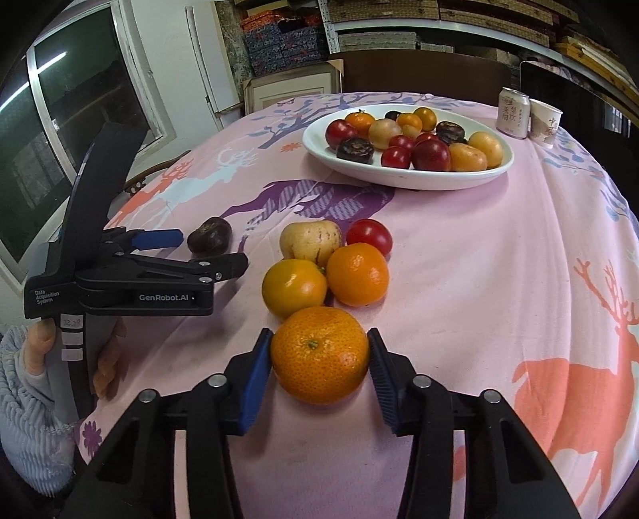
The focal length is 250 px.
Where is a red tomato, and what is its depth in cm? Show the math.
Location: (369, 236)
Endpoints: (349, 228), (393, 244)
Size in the image = sqrt((393 - 349)^2 + (244 - 228)^2) = 47 px
Actual size ≈ 3.2 cm
Depth = focal length * actual size / size in the image = 250 * 3.2 / 47 = 17.0 cm
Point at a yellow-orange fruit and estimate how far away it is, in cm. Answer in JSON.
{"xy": [293, 288], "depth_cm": 12.7}
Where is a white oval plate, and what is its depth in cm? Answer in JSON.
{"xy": [407, 182], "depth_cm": 18.4}
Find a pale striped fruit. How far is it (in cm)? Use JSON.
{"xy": [309, 241], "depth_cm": 14.8}
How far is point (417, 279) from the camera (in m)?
0.154
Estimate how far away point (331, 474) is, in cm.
8.7
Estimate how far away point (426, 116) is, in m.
0.274
